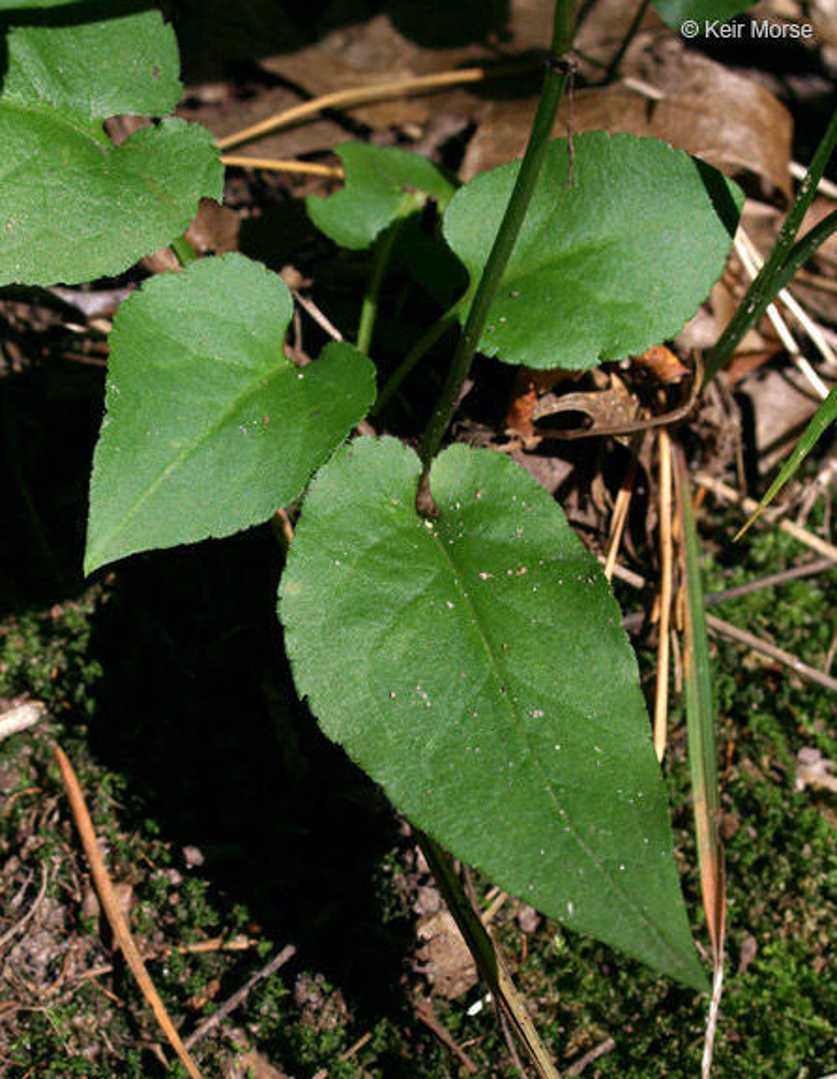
Of the green leaf located at (485, 686) and the twig located at (371, 96), the more distant from the viewpoint is the twig.
The depth of the dried grass blade located at (703, 744) is 22.8 centimeters.
The distance separating the dry stick located at (665, 600) and the surface at (440, 2) is roughly 15.1 centimeters.
The camera is separated from the curled dry leaf located at (665, 115) by 27.7 centimeters.
The distance between the camera and the dry stick located at (665, 600) comes out to 24.1 centimeters.
Looking at the surface at (440, 2) and the surface at (47, 484), what sits nearer the lens is the surface at (47, 484).
The direct distance between the twig located at (371, 96) and the dried grass blade located at (703, 744) works out to 15.0 centimeters.
The surface at (517, 746) appears at a camera distance of 19.0 centimeters.
